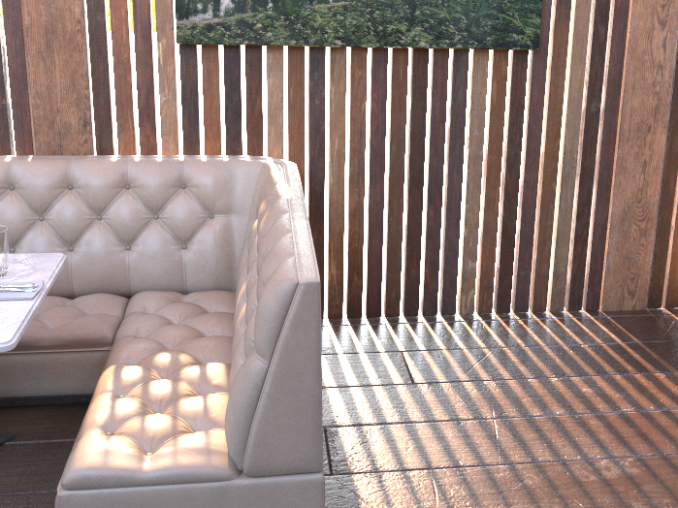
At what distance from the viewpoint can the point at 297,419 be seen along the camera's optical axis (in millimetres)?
2510

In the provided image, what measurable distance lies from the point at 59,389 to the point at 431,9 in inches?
88.1

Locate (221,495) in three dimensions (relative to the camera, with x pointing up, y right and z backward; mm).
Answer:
(-700, -338, -2556)

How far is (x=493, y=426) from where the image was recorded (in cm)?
332

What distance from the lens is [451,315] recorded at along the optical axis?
4.37 m

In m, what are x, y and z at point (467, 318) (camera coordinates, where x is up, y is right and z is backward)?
(-0.33, 0.65, -4.34)

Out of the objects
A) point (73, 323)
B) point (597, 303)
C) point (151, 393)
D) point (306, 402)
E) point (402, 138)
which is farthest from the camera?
point (597, 303)

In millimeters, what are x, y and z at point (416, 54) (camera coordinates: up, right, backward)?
(925, 360, -3932)

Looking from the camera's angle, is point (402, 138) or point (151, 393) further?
point (402, 138)

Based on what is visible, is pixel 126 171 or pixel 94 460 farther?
pixel 126 171

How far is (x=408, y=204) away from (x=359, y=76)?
0.67 m

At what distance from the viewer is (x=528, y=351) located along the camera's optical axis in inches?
156

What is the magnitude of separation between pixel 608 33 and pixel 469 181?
977mm

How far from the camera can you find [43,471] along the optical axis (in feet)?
10.0

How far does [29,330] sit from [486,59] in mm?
2302

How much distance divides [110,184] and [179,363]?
1.02 m

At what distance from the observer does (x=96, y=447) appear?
2.58m

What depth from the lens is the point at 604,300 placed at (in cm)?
441

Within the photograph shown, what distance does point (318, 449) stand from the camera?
8.37 ft

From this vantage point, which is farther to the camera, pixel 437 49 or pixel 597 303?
pixel 597 303

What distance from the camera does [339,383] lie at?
3.66 metres

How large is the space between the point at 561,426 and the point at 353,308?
1.32 meters

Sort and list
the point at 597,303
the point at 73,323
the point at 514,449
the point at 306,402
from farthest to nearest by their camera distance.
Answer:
the point at 597,303 > the point at 73,323 > the point at 514,449 > the point at 306,402
